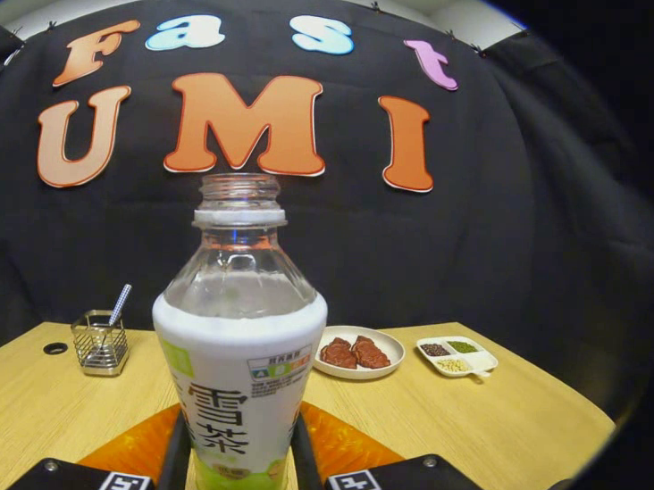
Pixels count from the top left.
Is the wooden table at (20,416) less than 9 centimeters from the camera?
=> no
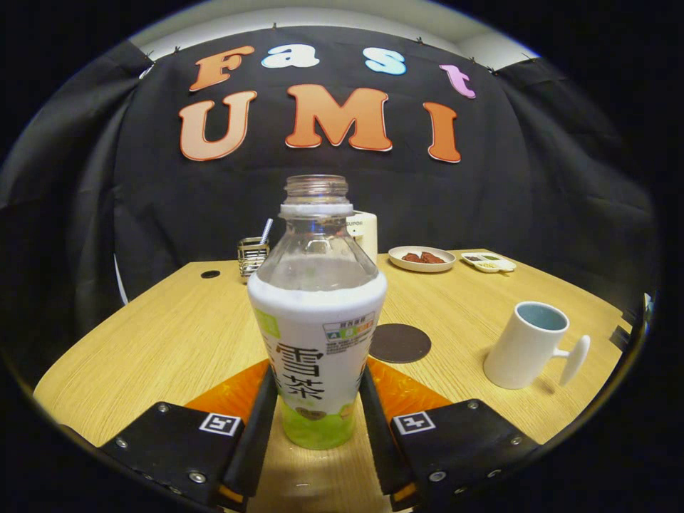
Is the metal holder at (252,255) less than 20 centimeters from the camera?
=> no
